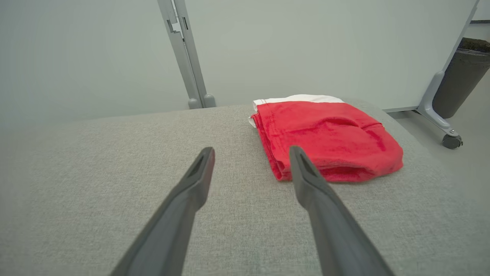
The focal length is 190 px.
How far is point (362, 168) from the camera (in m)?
0.208
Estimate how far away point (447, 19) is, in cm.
58.0
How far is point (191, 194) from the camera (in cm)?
7.7
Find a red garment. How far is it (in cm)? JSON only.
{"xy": [354, 152], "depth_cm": 21.6}
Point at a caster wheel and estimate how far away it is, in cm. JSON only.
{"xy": [451, 142], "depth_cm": 71.0}
